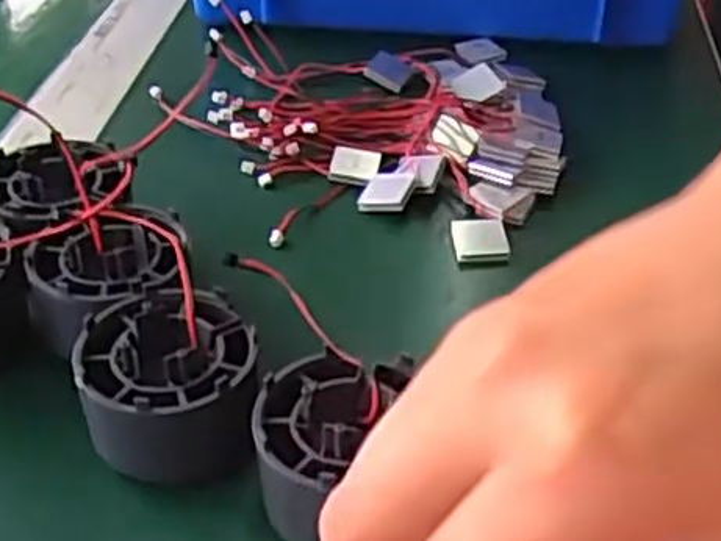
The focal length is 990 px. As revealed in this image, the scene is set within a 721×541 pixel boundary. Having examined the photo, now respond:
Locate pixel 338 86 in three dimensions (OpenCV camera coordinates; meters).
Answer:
(-0.011, -0.091, 0.490)

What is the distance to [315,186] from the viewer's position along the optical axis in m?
0.423

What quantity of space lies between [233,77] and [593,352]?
0.346 m

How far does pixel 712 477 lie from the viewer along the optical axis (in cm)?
15.3

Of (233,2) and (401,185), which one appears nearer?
(401,185)

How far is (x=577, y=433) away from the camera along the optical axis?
0.151 m

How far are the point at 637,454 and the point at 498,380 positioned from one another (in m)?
0.026

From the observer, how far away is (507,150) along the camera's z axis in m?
0.423

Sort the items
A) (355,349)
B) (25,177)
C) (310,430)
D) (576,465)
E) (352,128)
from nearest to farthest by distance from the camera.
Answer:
(576,465), (310,430), (25,177), (355,349), (352,128)

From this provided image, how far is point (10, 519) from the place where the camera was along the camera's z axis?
29.0 cm

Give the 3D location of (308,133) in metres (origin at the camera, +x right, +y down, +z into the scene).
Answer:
(-0.023, -0.060, 0.435)

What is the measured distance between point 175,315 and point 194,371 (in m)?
0.027

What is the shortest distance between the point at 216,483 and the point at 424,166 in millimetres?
182

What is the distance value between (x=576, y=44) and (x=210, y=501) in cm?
34.3

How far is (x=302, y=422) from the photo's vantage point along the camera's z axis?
0.271 m

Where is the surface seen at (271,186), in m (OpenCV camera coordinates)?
(-0.038, -0.036, 0.424)

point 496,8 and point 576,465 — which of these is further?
point 496,8

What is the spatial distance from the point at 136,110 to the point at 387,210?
14.5 cm

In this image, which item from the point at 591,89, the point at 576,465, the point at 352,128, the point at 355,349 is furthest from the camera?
the point at 591,89

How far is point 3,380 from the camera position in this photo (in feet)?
1.072

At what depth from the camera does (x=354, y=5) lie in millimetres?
521

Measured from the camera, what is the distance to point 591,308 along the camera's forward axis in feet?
0.553

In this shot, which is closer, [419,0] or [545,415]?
[545,415]
